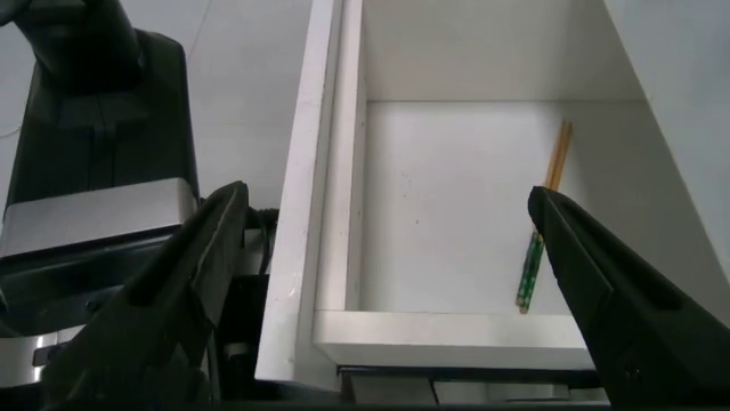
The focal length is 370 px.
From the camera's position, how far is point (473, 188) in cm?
38.6

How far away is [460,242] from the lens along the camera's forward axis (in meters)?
0.36

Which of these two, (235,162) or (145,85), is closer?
(145,85)

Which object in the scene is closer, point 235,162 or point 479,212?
point 479,212

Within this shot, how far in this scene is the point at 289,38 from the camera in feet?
3.32

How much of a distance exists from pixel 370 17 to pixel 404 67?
6.8cm

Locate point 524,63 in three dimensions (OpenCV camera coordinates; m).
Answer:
(0.172, -0.150, 0.397)

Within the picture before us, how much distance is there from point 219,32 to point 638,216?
3.623ft

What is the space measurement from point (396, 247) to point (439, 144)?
0.13 meters

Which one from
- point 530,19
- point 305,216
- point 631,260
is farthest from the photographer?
point 530,19

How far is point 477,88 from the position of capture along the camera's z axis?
42.8 centimetres

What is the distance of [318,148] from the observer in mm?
239

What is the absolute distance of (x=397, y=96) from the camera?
17.43 inches

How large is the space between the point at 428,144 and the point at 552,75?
0.512ft

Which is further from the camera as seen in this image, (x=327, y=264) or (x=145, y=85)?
(x=145, y=85)

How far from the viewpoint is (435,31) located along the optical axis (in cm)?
37.4

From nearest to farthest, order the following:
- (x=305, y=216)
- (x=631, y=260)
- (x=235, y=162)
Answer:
(x=631, y=260)
(x=305, y=216)
(x=235, y=162)

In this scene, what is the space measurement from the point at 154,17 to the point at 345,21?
3.588ft

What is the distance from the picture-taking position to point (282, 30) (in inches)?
40.58

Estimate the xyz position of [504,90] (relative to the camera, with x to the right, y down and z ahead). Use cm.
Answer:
(16.3, -13.0, 42.9)

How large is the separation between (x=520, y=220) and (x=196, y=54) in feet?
3.29

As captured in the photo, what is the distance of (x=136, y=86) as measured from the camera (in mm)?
370

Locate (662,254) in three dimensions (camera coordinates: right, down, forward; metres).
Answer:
(0.277, 0.049, 0.339)
